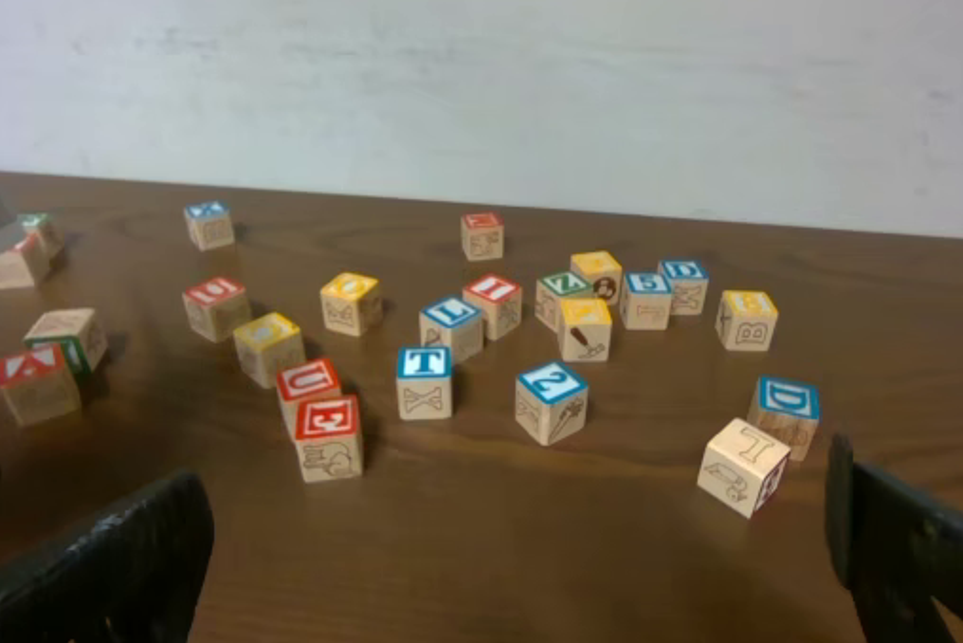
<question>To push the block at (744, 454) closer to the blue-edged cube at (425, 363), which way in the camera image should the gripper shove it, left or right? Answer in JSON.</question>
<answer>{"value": "left"}</answer>
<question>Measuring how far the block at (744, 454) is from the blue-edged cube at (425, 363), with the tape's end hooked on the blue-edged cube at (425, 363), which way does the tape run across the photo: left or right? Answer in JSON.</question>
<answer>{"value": "right"}</answer>
